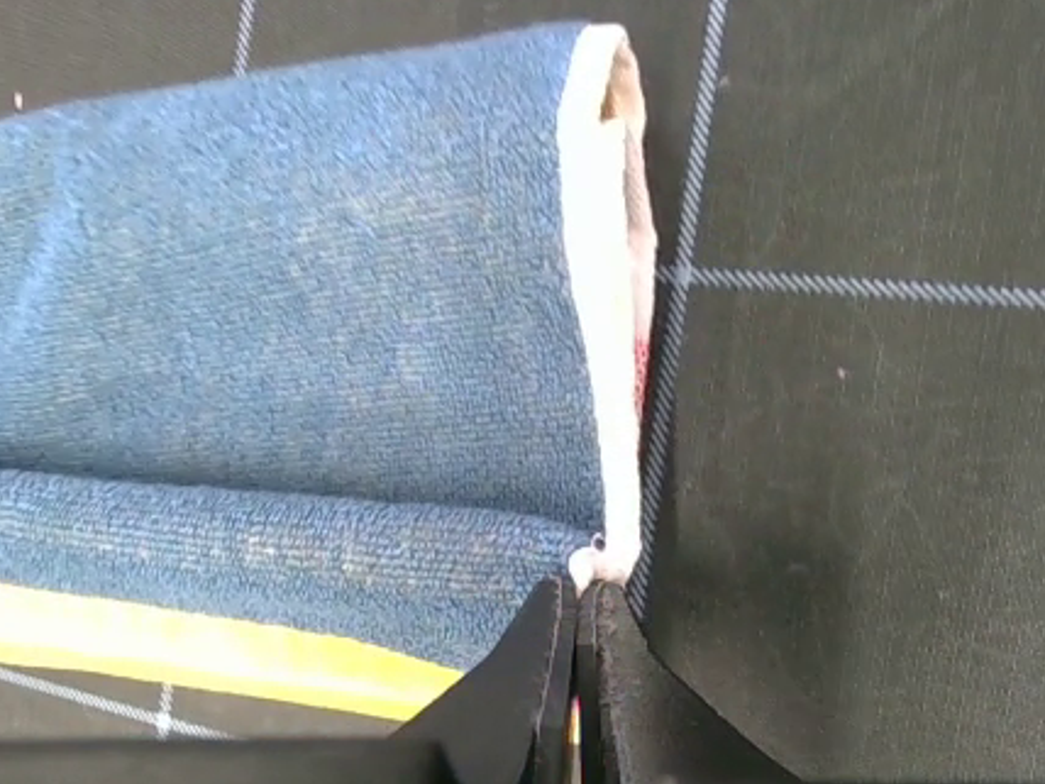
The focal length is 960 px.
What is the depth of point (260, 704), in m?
0.211
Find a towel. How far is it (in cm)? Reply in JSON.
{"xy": [230, 384], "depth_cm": 18.2}
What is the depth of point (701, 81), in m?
0.176
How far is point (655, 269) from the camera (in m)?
0.179
